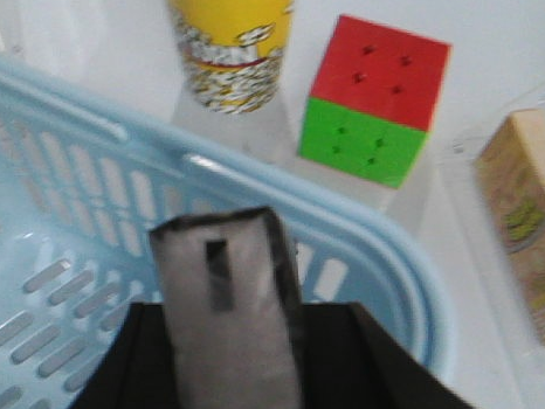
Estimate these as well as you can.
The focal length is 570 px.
- Of the two, the spot at pixel (161,385) and the spot at pixel (488,180), which is closest to the camera?
- The spot at pixel (161,385)
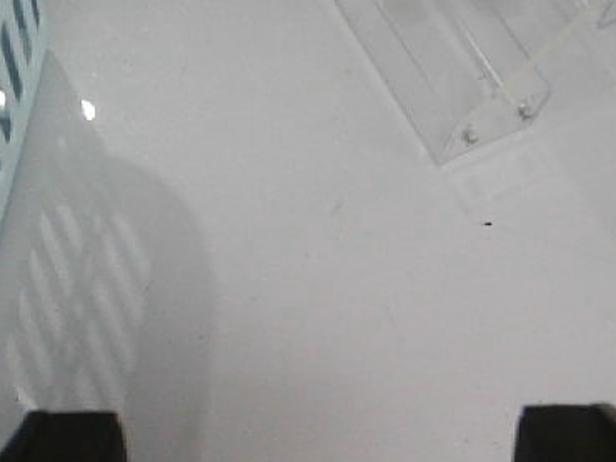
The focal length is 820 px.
- Of the two, the spot at pixel (134,367) and the spot at pixel (516,89), which is closest to the camera?
- The spot at pixel (134,367)
